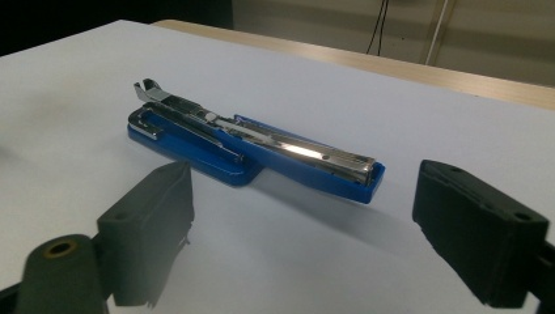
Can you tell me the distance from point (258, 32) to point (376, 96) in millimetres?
1413

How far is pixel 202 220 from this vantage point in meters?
0.181

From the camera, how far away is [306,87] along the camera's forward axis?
1.004 ft

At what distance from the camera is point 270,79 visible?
12.74 inches

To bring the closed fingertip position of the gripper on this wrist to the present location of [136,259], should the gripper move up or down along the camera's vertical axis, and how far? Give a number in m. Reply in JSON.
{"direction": "down", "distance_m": 0.018}

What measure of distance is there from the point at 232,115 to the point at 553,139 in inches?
10.48

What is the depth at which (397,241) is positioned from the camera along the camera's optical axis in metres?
0.164

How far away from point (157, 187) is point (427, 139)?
0.721ft

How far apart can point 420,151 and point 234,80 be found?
0.208 metres

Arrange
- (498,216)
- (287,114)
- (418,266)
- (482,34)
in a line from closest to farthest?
(498,216)
(418,266)
(287,114)
(482,34)

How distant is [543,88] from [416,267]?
32.5 cm

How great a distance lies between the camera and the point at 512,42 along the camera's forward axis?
1.095 meters

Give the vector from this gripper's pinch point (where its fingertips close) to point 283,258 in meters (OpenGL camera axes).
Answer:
(-0.005, -0.050, -0.047)

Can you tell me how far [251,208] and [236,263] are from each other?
0.039 m

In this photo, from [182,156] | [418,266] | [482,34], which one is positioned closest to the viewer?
[418,266]

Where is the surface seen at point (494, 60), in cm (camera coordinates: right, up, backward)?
(89.0, 39.3, -115.7)

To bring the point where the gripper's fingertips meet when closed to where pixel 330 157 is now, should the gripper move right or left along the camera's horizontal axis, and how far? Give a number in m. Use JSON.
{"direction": "right", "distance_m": 0.022}

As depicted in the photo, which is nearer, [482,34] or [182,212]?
[182,212]

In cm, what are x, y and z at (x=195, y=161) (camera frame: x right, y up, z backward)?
(-6.1, -0.4, -21.2)

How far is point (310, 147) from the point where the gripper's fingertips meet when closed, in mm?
65

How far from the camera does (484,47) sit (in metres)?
1.147

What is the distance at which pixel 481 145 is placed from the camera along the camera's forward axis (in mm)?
223

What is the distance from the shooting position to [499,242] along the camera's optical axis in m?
0.066

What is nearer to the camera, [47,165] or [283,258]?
[283,258]

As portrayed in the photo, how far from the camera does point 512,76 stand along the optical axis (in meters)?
1.153

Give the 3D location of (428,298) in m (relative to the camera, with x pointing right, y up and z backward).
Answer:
(0.075, -0.070, -0.139)
